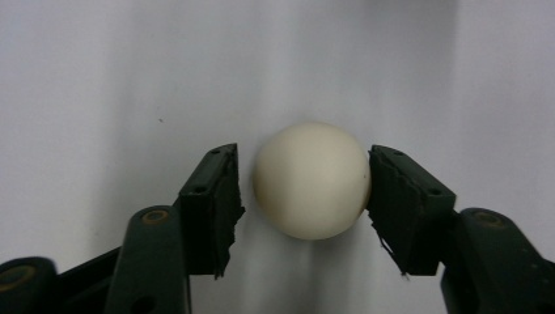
Q1. What's the z-distance of the white ball from the camera (centimeters)?
A1. 8.0 centimetres

Q2. Is the breadth of the white ball smaller than 8 centimetres? Yes or no?
A2. yes

